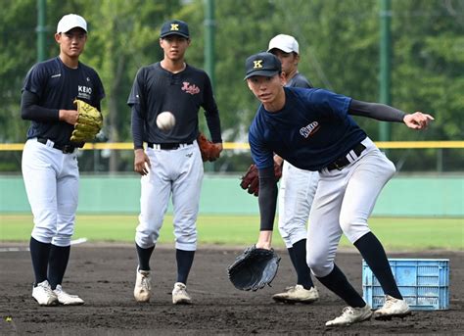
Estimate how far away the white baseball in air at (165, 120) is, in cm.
1493.7
